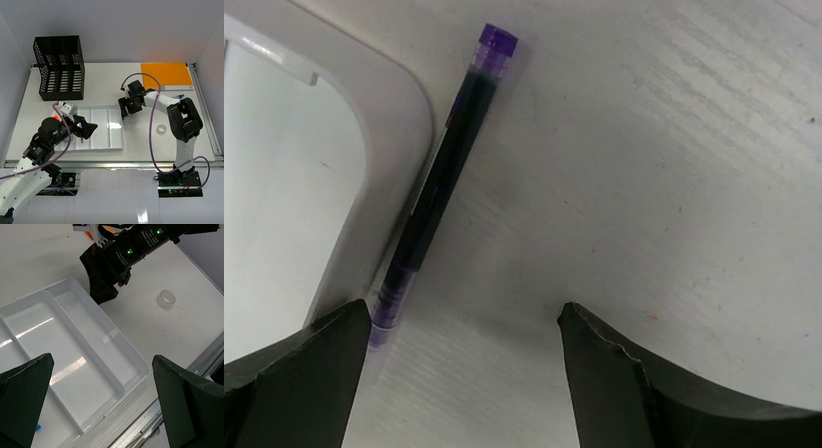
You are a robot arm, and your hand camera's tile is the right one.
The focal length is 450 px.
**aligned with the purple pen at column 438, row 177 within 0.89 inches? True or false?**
False

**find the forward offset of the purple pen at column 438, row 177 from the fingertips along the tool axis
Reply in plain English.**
Looking down the gripper's axis, the fingertips are behind the purple pen at column 438, row 177 by 0.9 inches.

